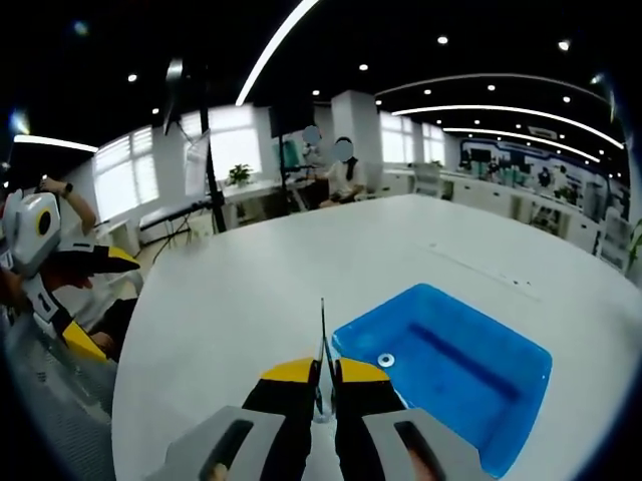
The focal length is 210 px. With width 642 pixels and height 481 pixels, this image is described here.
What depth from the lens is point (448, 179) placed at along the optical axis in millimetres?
2281

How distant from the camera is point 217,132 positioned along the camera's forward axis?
10.840 ft

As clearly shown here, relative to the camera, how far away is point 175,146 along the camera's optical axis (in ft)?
9.972

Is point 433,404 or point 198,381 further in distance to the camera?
point 198,381

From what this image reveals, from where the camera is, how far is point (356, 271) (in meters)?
0.346

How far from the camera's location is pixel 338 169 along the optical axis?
204.5 centimetres

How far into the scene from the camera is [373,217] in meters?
0.623

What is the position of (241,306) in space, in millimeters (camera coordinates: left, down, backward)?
(116, 68, -279)

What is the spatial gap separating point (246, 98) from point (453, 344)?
4.907 metres

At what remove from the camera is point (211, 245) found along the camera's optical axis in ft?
1.752

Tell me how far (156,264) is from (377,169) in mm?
2203

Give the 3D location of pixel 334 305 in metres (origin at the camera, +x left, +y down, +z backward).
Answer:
(-0.014, 0.061, -0.272)

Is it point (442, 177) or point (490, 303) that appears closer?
point (490, 303)

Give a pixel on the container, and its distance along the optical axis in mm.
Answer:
[471, 382], 134 mm

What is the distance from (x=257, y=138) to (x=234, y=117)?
0.711 metres

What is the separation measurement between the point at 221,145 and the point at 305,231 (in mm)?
4127

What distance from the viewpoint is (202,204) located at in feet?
1.923

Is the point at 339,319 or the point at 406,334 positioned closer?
the point at 406,334
